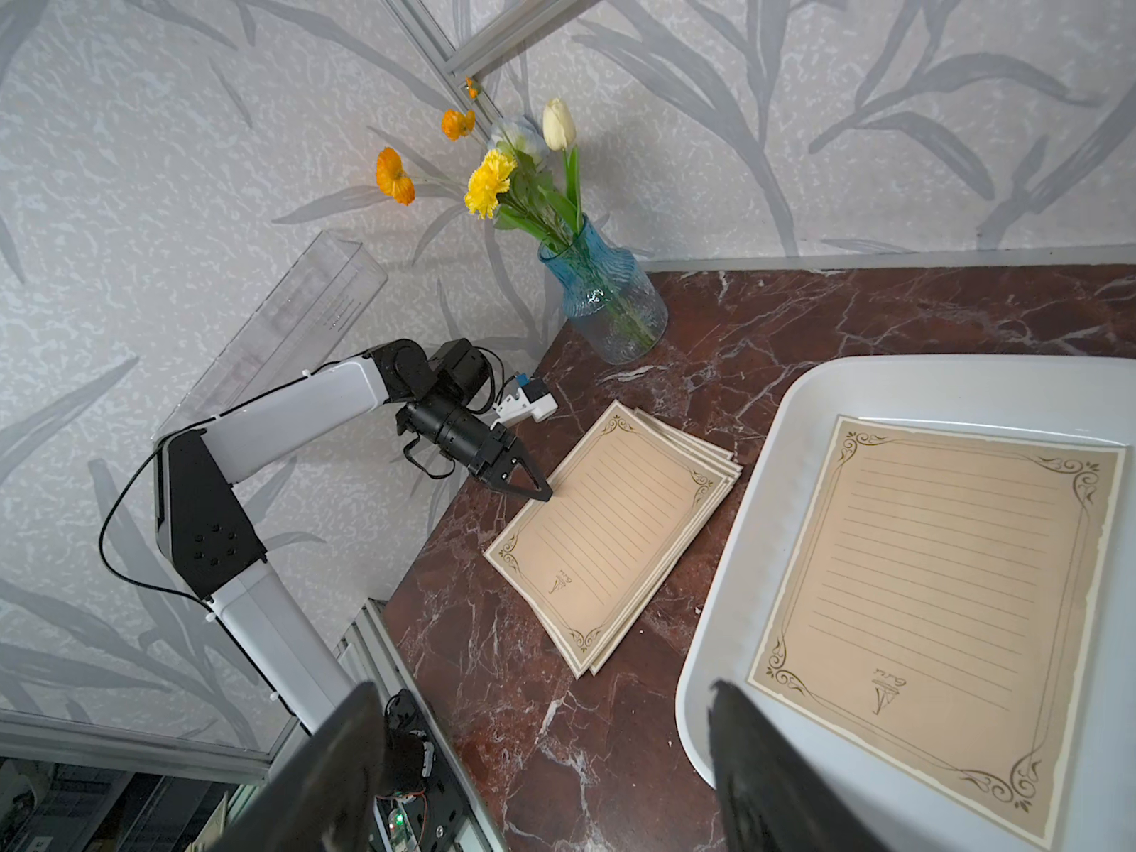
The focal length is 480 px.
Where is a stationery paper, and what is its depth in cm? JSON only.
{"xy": [929, 634], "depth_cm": 35.7}
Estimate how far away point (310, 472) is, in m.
0.753
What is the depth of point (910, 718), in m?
0.341
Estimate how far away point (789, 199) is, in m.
0.591
